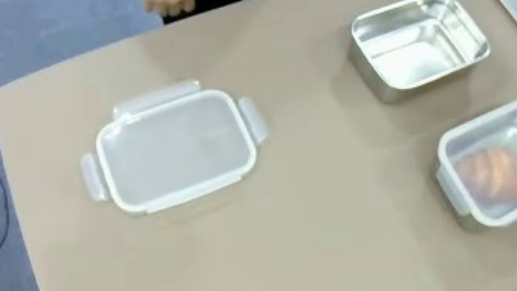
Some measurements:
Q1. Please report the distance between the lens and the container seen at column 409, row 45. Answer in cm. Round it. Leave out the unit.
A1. 78

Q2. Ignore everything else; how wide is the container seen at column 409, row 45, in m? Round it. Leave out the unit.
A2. 0.13

